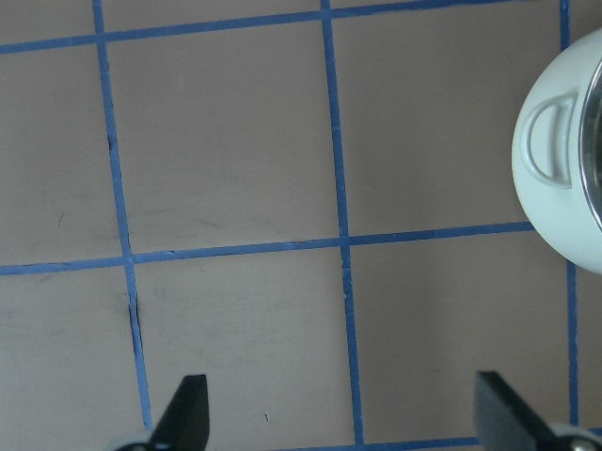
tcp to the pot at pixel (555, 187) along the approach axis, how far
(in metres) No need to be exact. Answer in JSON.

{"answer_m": 0.19}

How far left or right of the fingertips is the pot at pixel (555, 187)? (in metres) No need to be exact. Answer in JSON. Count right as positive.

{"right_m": 0.19}

